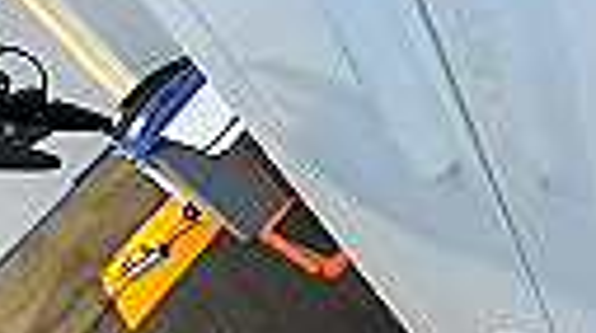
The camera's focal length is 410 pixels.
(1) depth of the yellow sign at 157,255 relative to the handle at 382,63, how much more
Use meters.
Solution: 1.75
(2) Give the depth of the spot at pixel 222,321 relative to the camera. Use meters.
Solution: 1.59
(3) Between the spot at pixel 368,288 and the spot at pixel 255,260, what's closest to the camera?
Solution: spot at pixel 368,288
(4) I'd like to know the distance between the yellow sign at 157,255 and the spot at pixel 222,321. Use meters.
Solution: 0.62
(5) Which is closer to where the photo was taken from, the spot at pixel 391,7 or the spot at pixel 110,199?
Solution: spot at pixel 391,7
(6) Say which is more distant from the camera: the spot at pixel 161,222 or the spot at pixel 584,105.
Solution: spot at pixel 161,222
